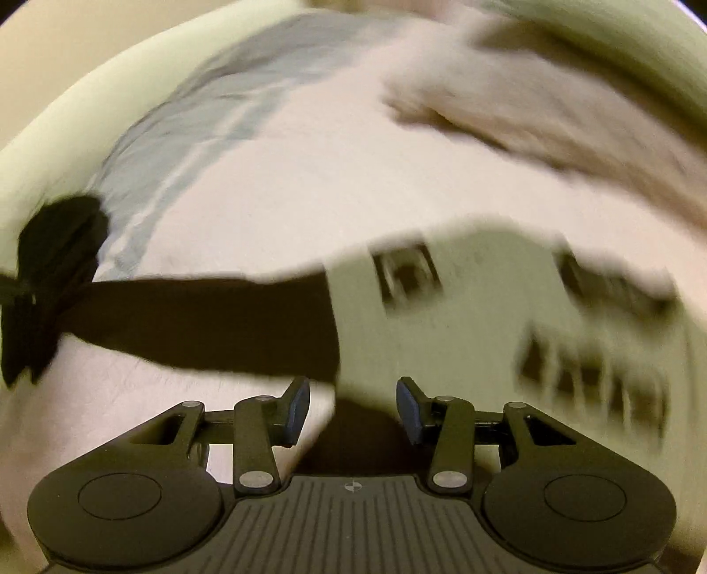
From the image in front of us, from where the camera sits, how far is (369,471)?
183mm

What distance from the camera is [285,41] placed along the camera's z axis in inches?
24.50

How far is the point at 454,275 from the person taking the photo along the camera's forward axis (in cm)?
25.0

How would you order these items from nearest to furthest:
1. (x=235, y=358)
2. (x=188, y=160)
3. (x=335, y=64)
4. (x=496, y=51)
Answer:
(x=235, y=358) → (x=496, y=51) → (x=188, y=160) → (x=335, y=64)

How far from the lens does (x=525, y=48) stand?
29.0 cm

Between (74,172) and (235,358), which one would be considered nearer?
(235,358)

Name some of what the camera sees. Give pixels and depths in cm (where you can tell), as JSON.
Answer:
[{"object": "dark garment", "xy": [66, 233]}, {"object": "sleeve", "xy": [212, 322], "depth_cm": 26.6}]

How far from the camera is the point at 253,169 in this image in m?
0.377

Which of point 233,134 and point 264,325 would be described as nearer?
point 264,325

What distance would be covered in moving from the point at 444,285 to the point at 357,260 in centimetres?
7.5

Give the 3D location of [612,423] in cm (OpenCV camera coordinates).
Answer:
(18.7, 8.5, 16.1)

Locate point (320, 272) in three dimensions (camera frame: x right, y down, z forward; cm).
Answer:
(-2.0, -2.5, 27.3)

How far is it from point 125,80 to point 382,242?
66.1 centimetres

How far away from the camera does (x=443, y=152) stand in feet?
1.126

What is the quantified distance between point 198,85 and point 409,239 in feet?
2.100

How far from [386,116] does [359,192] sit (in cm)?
17.6

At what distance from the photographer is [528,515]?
0.043 metres

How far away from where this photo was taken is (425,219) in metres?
0.288
